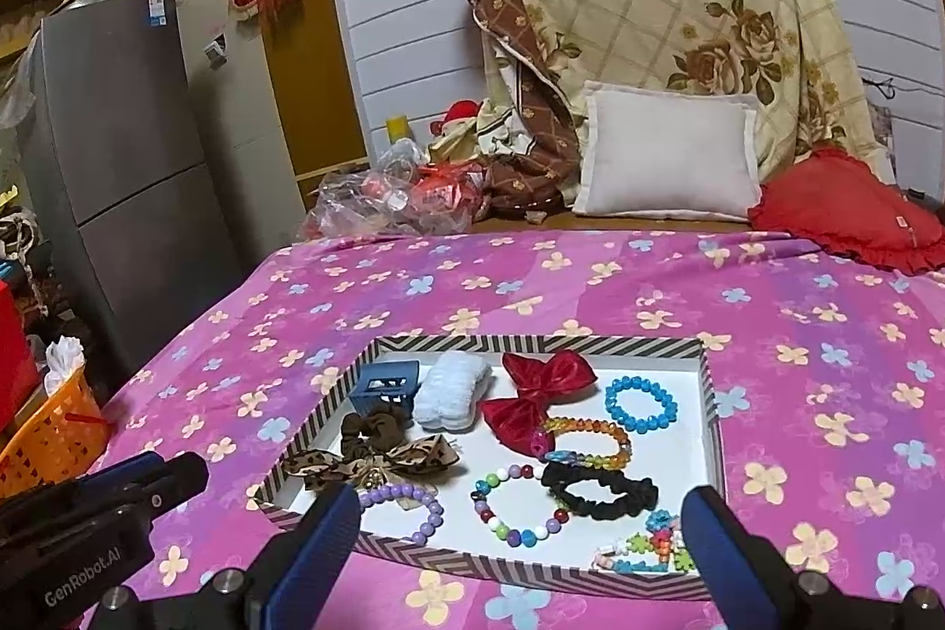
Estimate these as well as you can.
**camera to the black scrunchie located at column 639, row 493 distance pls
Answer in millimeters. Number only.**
279

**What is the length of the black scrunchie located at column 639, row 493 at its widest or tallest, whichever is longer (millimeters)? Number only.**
76

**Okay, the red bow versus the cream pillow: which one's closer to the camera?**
red bow

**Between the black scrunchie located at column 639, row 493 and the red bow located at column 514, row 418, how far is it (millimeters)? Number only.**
120

